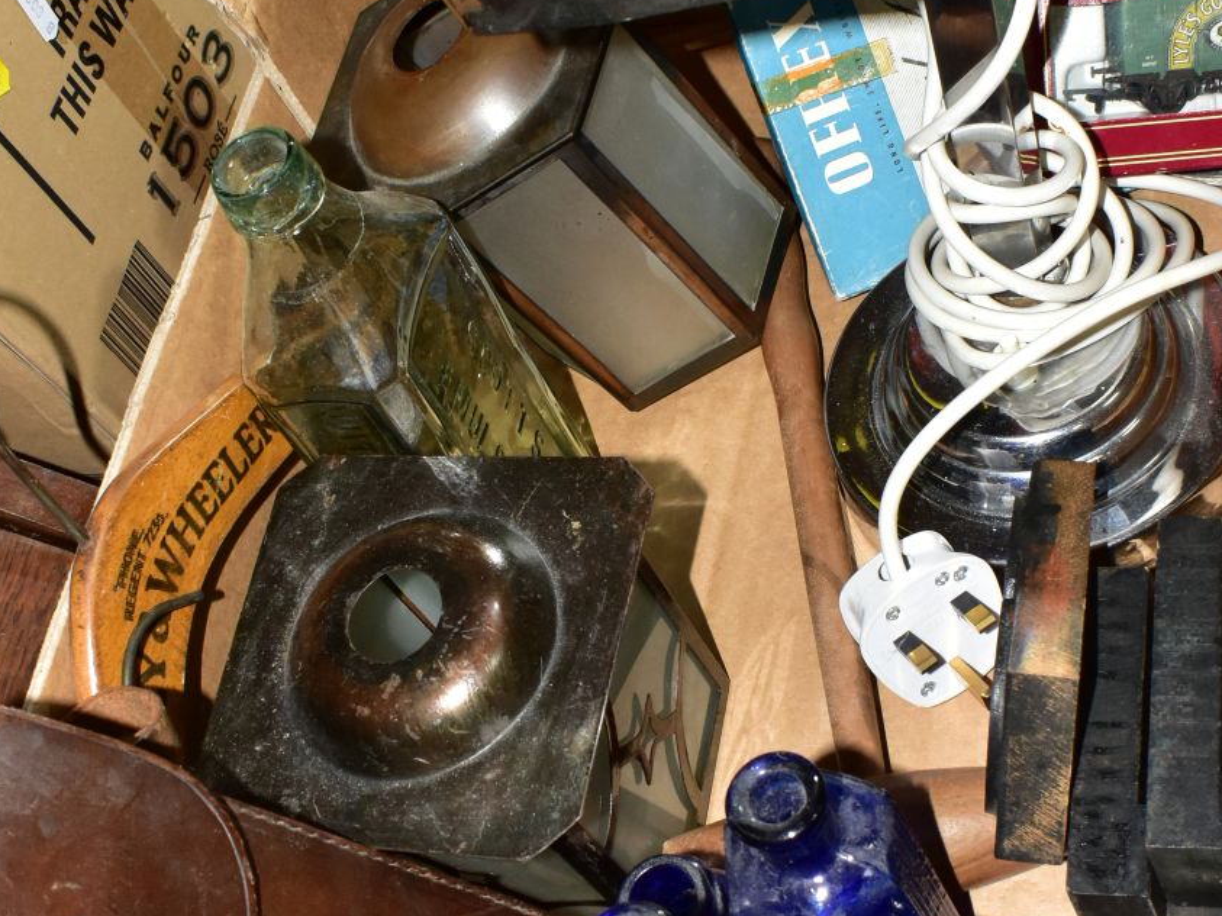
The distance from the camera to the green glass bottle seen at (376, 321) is 639 millimetres.
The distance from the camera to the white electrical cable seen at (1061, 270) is 642 millimetres.
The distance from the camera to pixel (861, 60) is 737 millimetres.
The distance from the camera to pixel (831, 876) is 542 millimetres.
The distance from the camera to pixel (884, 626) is 670 millimetres.
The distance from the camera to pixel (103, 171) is 767 millimetres.
